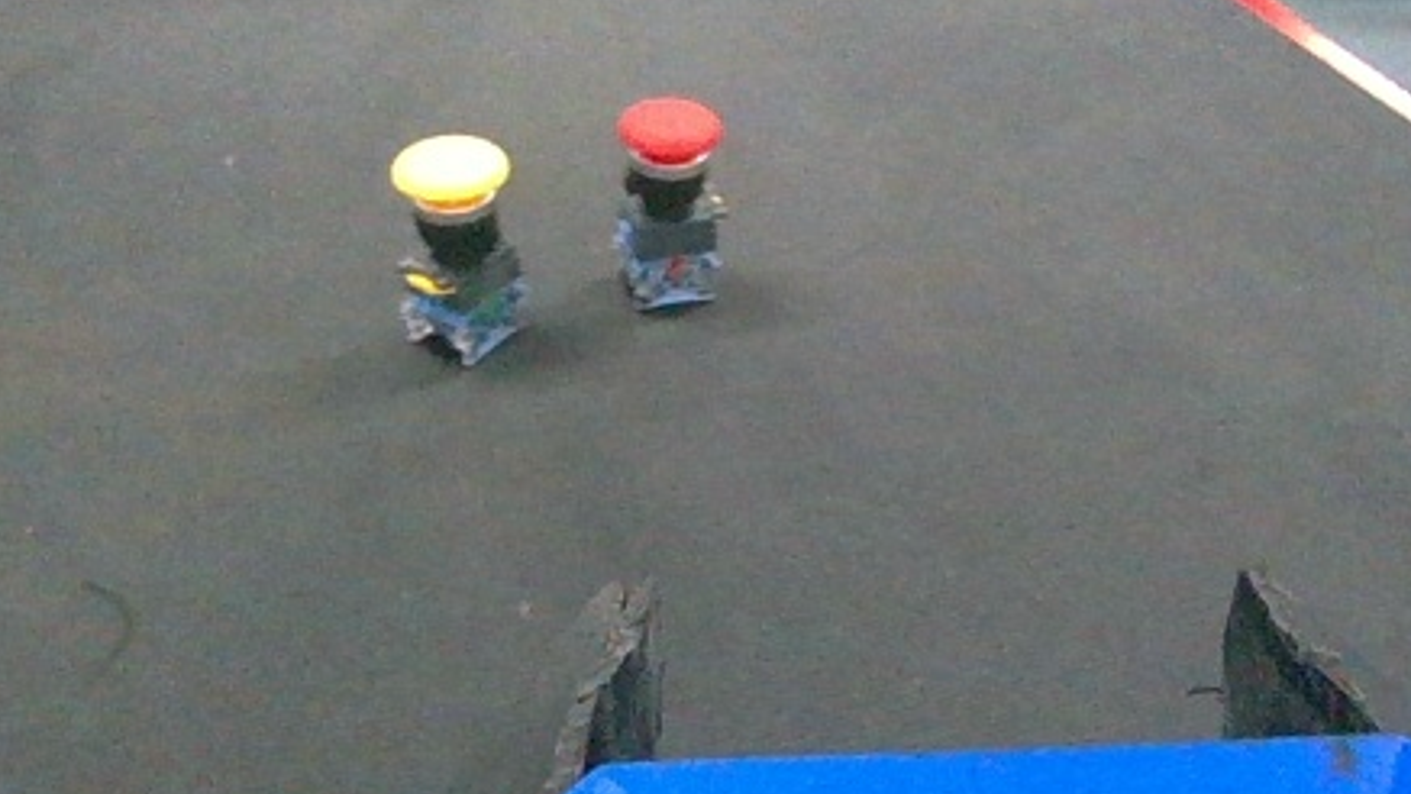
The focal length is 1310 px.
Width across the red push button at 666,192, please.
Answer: 3.7 centimeters
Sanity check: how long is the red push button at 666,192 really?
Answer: 8.5 centimeters
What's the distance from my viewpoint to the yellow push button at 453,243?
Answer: 46.1 centimeters
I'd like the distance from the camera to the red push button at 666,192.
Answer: 49.6 centimeters
